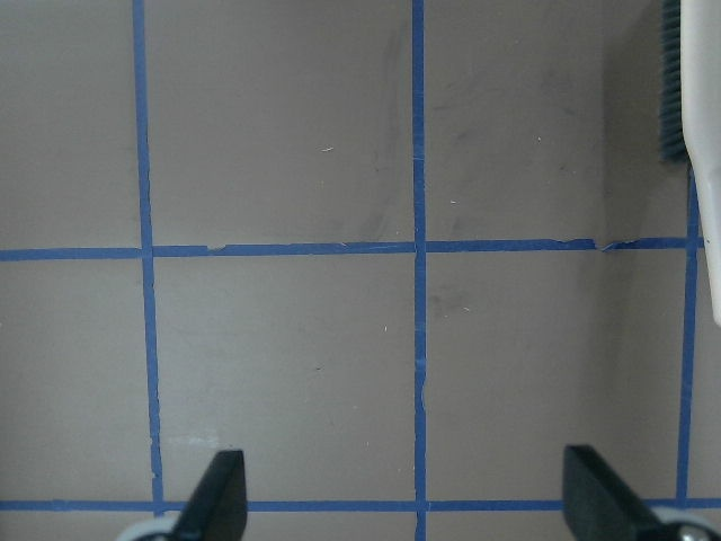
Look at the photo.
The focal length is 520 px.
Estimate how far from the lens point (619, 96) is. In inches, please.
17.5 in
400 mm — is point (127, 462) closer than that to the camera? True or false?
false
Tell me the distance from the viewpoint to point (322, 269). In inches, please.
18.3 in
